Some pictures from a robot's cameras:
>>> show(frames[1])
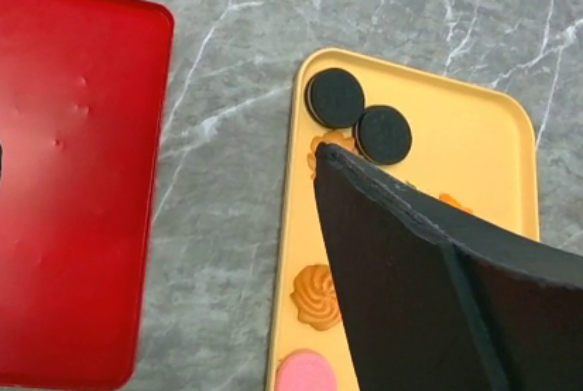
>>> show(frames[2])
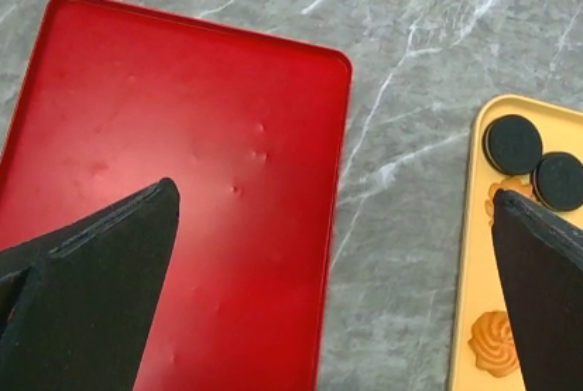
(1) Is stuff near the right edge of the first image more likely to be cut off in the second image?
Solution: yes
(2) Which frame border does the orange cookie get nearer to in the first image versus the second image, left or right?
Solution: left
